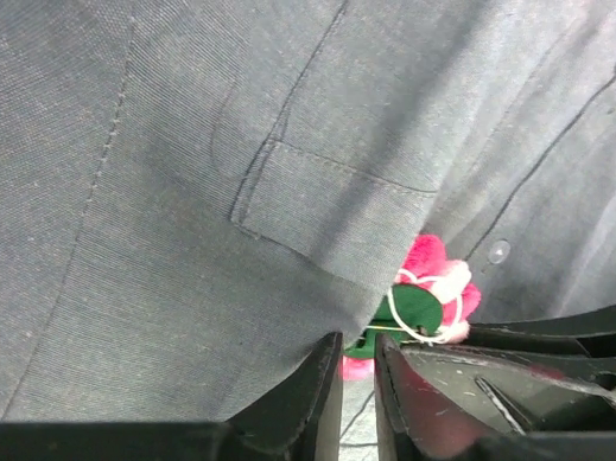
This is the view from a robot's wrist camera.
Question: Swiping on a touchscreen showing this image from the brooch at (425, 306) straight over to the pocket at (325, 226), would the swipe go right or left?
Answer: Left

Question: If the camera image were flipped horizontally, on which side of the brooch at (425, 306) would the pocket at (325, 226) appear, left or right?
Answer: Right

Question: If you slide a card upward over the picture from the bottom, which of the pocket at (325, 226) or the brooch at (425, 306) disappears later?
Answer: The pocket

